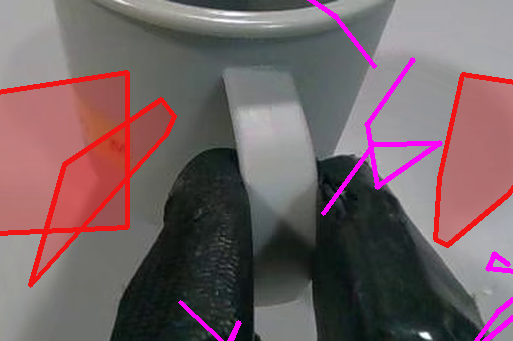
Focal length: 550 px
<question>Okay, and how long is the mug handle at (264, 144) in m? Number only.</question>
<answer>0.038</answer>
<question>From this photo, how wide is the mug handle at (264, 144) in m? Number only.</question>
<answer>0.010</answer>
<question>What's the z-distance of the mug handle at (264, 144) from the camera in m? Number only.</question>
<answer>0.082</answer>
